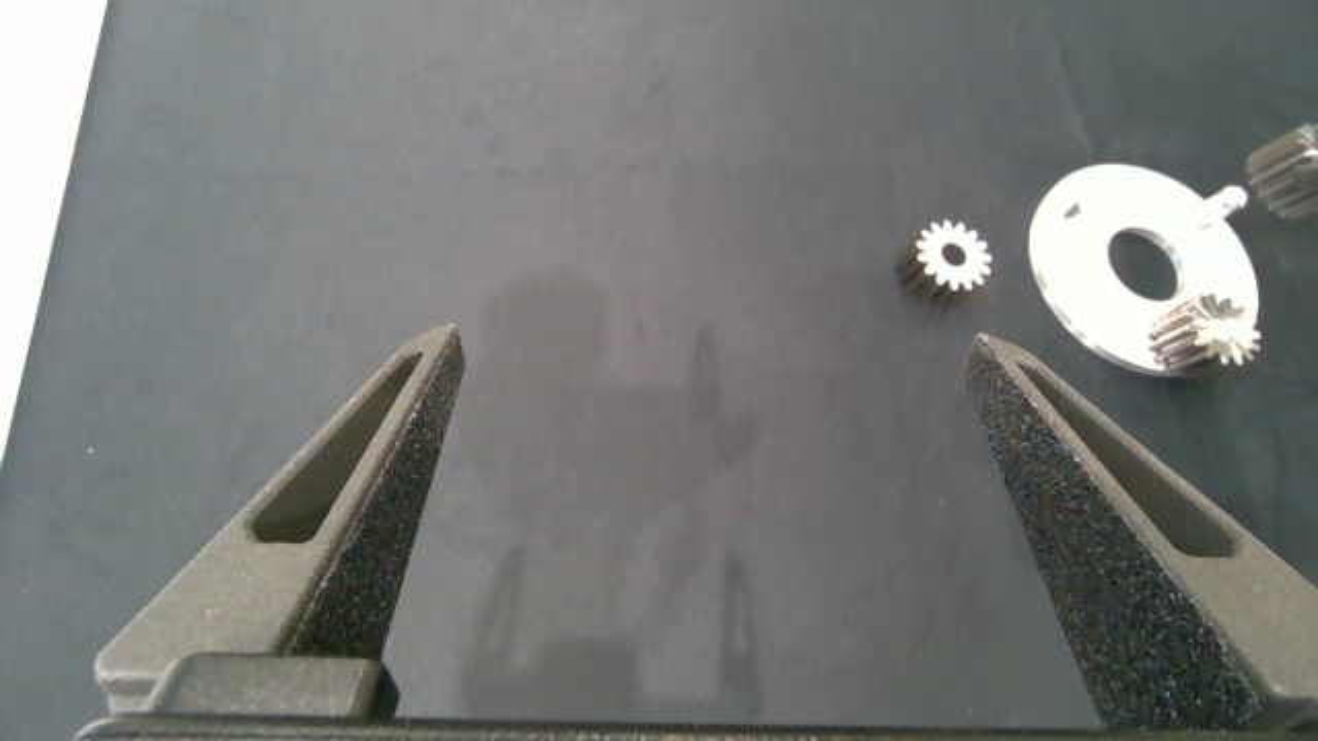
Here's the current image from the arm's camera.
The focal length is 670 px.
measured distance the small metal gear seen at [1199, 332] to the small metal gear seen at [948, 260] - 0.137 metres.
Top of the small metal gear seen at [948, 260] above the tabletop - 0.026 metres.
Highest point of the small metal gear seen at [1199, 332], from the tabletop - 0.039 metres.
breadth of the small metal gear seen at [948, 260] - 0.039 metres.
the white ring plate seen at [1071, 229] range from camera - 0.404 metres.
